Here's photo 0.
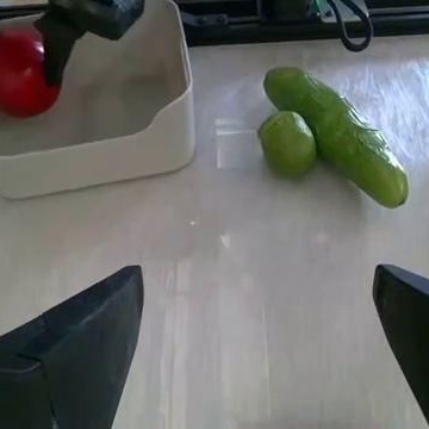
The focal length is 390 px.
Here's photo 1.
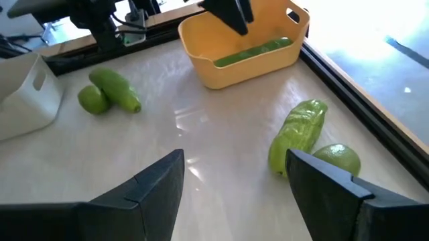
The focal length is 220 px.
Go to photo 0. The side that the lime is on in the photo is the right.
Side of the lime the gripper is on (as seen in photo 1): left
